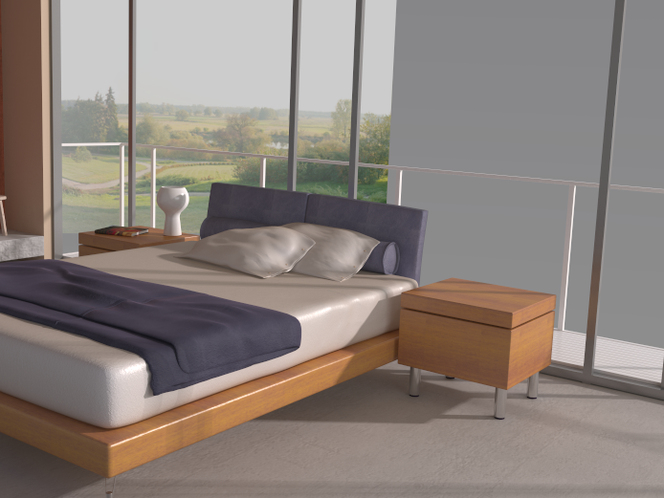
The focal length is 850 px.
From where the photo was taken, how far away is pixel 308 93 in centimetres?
2498

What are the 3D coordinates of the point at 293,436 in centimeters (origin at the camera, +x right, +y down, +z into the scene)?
(-18, 86, 392)

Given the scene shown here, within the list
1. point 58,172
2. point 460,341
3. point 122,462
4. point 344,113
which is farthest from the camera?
point 344,113

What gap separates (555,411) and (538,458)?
654 mm

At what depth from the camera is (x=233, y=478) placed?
346 centimetres

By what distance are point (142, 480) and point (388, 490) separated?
0.99m

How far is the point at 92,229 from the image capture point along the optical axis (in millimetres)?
24117

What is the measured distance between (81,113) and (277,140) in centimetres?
556

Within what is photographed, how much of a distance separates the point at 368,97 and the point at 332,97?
113 cm

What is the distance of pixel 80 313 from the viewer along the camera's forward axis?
11.9 ft

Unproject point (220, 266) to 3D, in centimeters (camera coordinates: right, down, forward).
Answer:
(-64, 10, 490)

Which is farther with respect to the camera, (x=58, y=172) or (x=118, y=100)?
(x=118, y=100)

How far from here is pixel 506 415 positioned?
169 inches

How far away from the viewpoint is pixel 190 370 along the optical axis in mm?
3305

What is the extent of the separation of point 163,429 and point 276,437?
83 cm

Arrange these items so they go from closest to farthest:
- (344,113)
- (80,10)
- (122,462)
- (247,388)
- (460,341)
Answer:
1. (122,462)
2. (247,388)
3. (460,341)
4. (80,10)
5. (344,113)

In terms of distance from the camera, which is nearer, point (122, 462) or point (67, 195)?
point (122, 462)

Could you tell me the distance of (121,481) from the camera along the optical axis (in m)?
3.40

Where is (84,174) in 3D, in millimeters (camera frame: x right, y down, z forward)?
(-6926, -2092, 23800)

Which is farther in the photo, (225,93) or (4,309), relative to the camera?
(225,93)

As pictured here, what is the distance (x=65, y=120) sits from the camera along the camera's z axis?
76.9ft

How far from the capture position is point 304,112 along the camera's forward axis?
82.2 feet

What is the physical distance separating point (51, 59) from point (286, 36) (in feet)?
58.4
